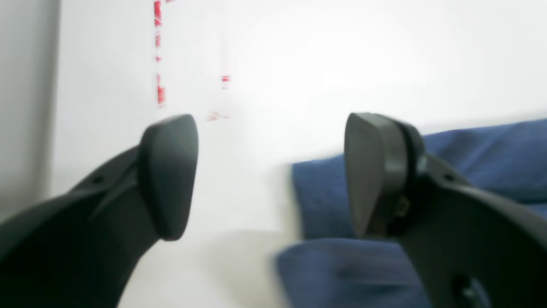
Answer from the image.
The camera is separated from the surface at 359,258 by 0.22 metres.
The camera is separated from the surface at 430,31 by 0.23 metres.
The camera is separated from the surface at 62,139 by 0.33 metres.
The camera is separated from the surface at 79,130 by 0.32 metres.
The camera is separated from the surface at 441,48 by 0.22 metres.
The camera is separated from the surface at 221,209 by 0.25 metres.
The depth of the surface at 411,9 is 0.23 metres.
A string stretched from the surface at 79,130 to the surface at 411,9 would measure 0.35 metres.
